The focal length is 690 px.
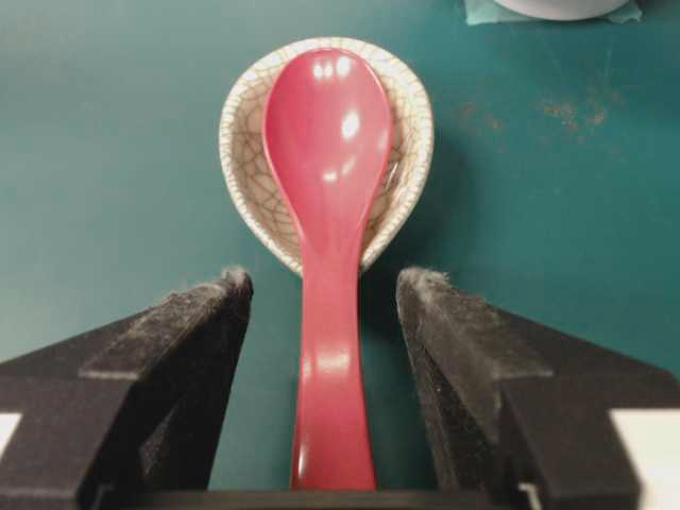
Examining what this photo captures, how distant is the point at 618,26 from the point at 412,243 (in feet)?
0.43

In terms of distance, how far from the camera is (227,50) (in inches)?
10.67

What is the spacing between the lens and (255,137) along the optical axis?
0.21 meters

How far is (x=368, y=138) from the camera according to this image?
0.21 metres

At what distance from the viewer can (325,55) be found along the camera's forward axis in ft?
0.73

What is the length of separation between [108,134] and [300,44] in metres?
0.08

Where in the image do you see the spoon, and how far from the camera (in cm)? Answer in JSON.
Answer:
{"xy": [327, 214], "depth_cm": 19.7}

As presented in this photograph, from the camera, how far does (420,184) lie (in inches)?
7.71

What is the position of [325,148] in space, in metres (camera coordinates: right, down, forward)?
(-0.003, -0.037, 0.215)

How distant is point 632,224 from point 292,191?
0.11 meters

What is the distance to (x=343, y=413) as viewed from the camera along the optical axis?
15.0cm

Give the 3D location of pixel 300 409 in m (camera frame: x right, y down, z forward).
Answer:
(-0.008, 0.032, 0.152)

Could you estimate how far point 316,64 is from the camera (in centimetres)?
22.2

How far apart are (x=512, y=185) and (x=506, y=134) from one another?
0.074ft

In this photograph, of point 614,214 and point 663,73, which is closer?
point 614,214

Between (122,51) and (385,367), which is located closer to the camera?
(385,367)

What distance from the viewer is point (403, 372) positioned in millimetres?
192

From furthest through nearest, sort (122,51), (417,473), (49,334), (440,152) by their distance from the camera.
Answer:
(122,51) > (440,152) > (49,334) > (417,473)
